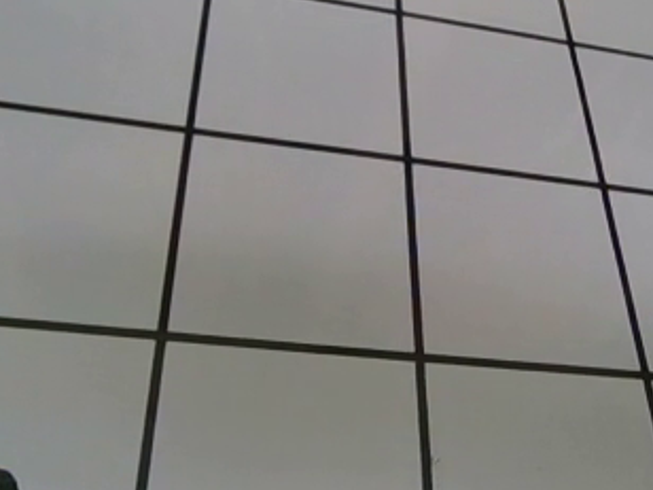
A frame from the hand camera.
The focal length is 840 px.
depth from camera for the point at <223, 208>
I need it in inches.
=> 14
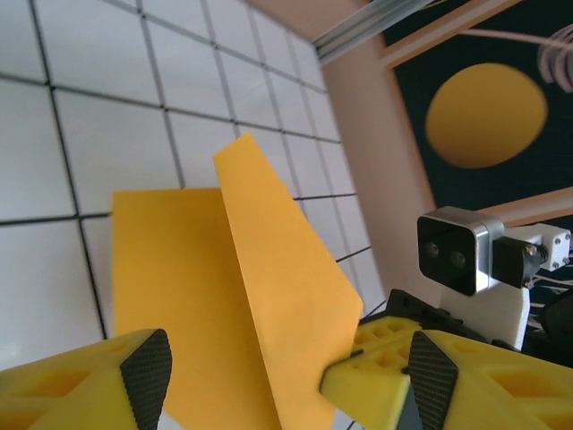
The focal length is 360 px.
depth from camera for the point at <328, 78>
I need it in inches.
=> 30
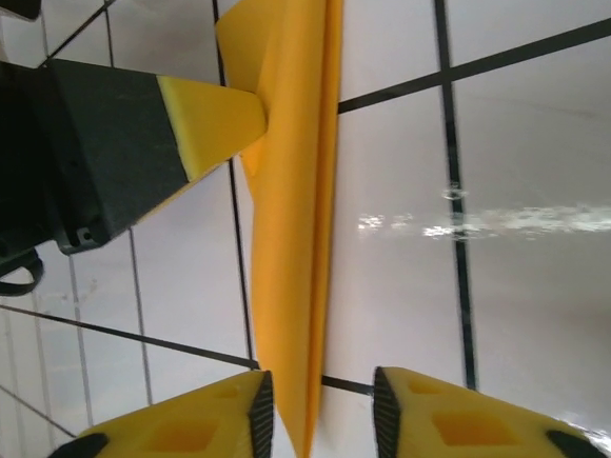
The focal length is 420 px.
depth from camera for the point at <447, 171>
I need it in inches.
=> 5
